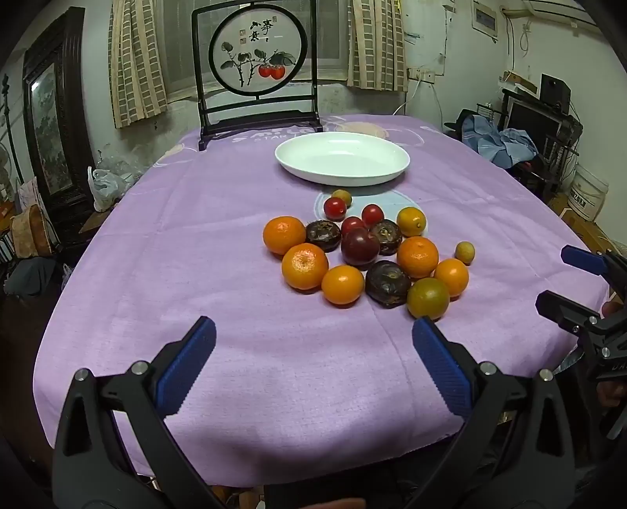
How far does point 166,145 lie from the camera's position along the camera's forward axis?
1.126 m

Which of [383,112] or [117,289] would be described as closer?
[117,289]

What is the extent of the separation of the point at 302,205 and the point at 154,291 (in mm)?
225

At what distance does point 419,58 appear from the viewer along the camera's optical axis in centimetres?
99.6

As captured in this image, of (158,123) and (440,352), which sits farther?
(158,123)

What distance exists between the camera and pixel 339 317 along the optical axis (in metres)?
0.199

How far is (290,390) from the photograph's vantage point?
145 mm

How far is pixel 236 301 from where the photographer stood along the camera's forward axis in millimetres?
214

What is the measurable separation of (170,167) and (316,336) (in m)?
0.513

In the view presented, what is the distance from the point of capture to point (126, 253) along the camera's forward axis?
0.258m

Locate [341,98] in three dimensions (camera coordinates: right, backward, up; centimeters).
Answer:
(15.7, -116.0, 84.3)

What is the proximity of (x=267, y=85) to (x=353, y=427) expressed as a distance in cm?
74.5

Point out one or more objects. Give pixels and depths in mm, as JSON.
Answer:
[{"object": "oval white shallow dish", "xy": [342, 163], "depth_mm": 448}, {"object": "tabletop", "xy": [220, 274], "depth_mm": 241}]

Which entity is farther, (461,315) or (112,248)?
(112,248)

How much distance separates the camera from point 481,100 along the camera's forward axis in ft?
3.734

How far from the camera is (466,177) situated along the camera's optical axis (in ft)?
1.374

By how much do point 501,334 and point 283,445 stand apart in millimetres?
201

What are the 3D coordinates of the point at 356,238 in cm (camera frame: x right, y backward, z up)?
(4.2, -23.2, 1.0)
